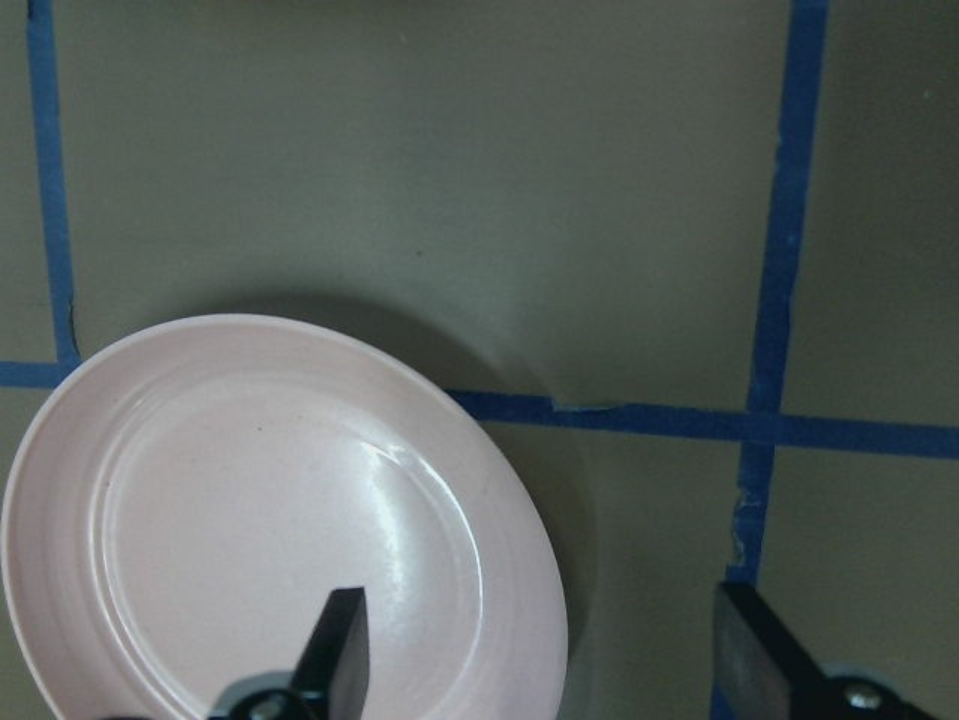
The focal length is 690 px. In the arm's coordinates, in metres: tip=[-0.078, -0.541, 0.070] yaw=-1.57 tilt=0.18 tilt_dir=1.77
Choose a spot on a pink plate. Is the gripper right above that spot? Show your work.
Pink plate: pixel (231, 468)
Spot straight below the gripper: (560, 501)
Error right in the image ≈ -0.117 m
Error up in the image ≈ 0.009 m
Image right, in the arm's axes = (cos(yaw), sin(yaw)) = (cos(-1.57), sin(-1.57)) = (0.001, -1.000)
Image up, in the arm's axes = (-sin(yaw), cos(yaw)) = (1.000, 0.001)
Move = error right · image right + error up · image up = -0.117 · (0.001, -1.000) + 0.009 · (1.000, 0.001) = (0.009, 0.117) m
New position = tip + move = (-0.078, -0.541) + (0.009, 0.117) = (-0.069, -0.424) m
Length of the move = √(0.009² + 0.117²) = 0.117 m
Lined up (within 0.02 m)? 0.117 ≥ 0.02, so no
